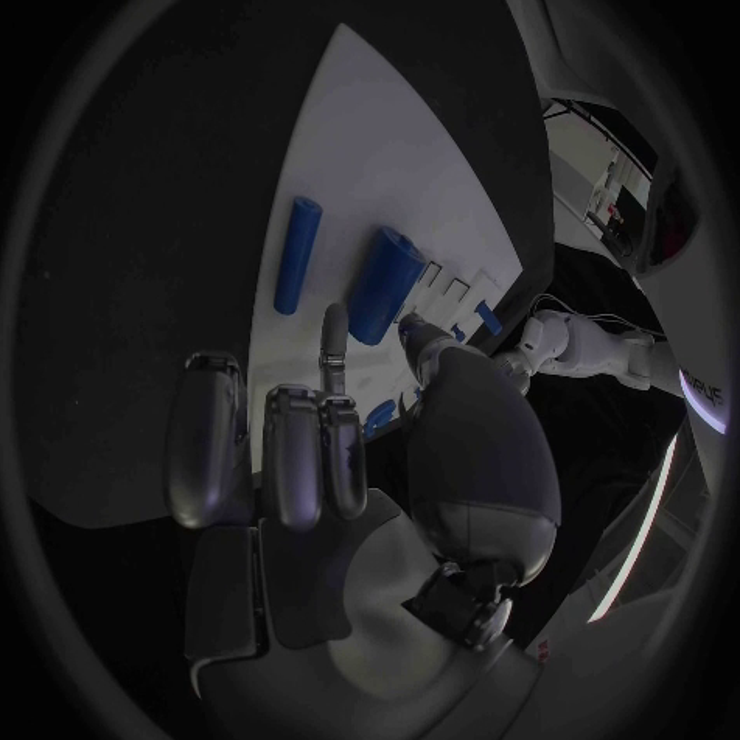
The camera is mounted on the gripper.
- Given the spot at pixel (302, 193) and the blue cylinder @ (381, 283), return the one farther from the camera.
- the blue cylinder @ (381, 283)
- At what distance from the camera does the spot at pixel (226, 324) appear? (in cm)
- 11.6 centimeters
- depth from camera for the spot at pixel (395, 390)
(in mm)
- 345 millimeters
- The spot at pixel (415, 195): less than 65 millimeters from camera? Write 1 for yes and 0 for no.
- 0
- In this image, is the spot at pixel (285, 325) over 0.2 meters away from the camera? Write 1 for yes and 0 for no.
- 0
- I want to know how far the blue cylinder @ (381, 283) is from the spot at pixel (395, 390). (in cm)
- 23.7 centimeters
